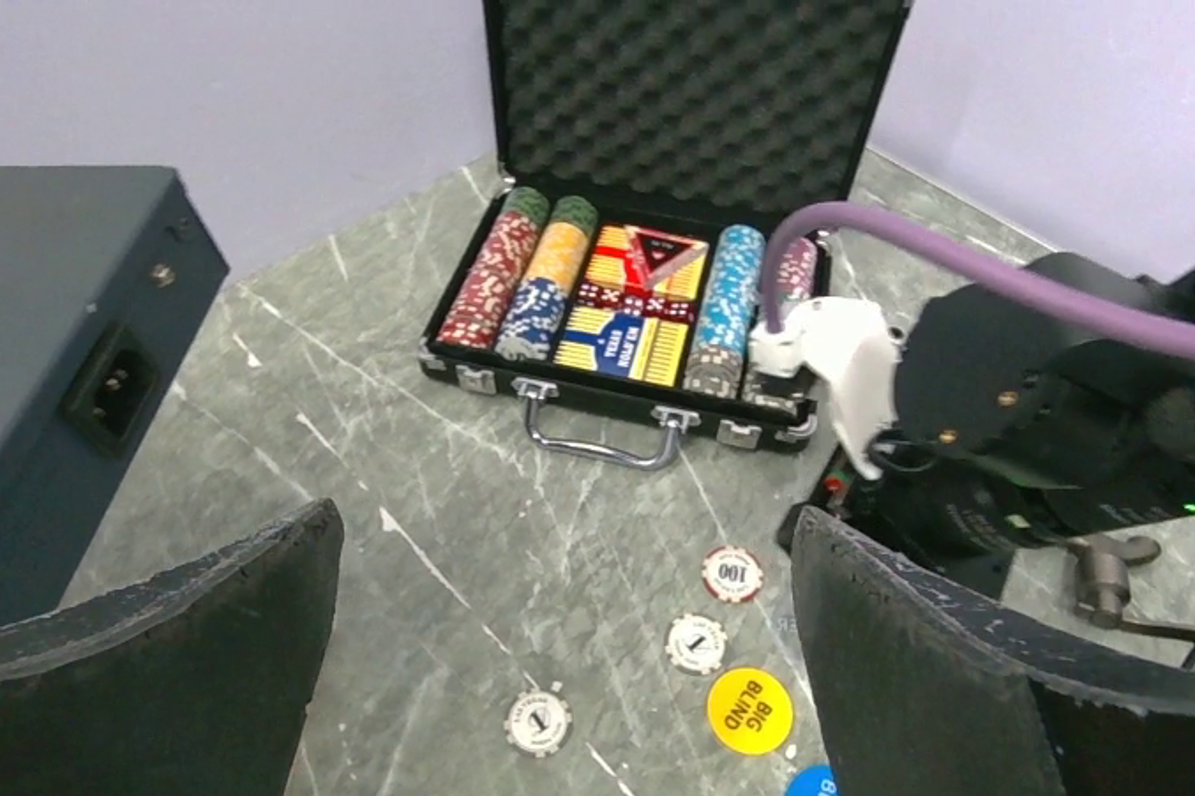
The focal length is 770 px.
**I'm curious how wide the yellow disc is. Give it in mm. A rough figure will do. Just the number.**
49

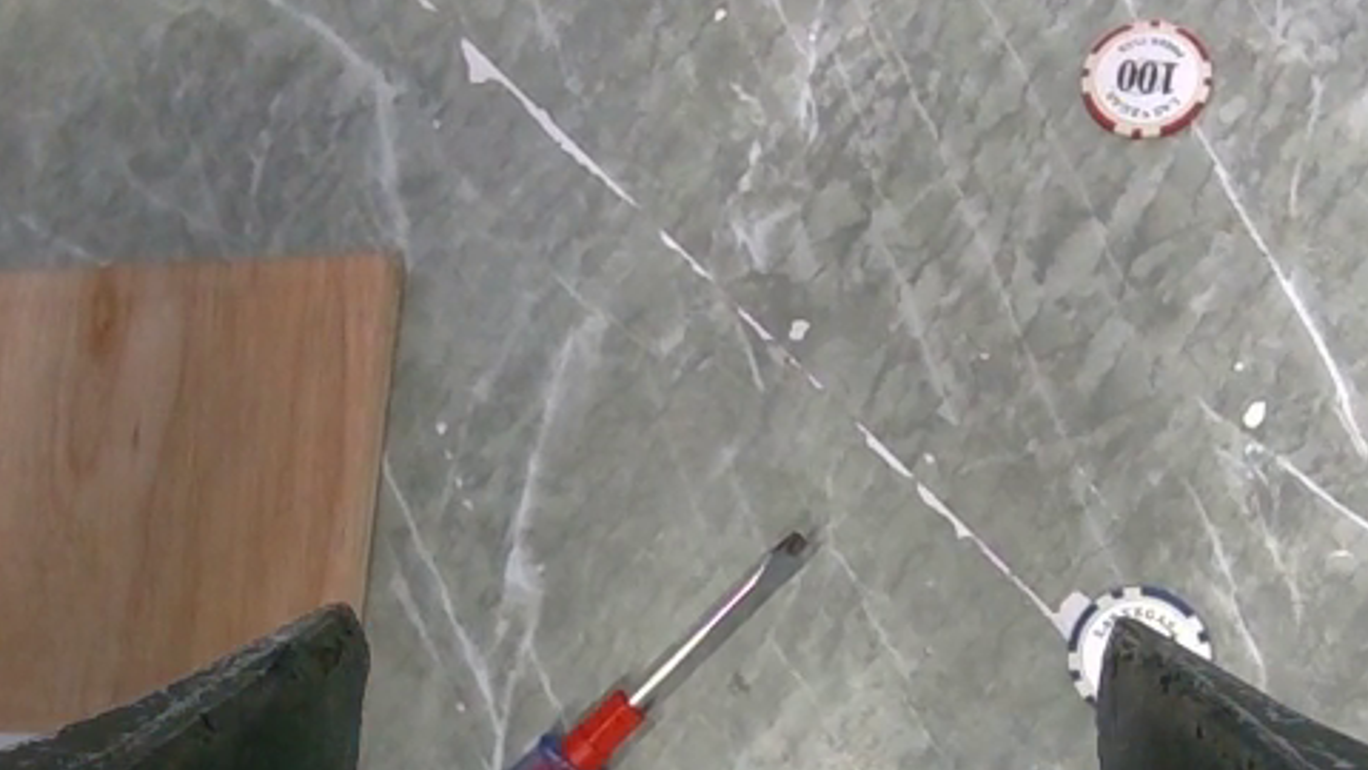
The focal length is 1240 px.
**I'm curious how wide the red-and-white chip is. Give it in mm. A rough figure will do. Just the number.**
40

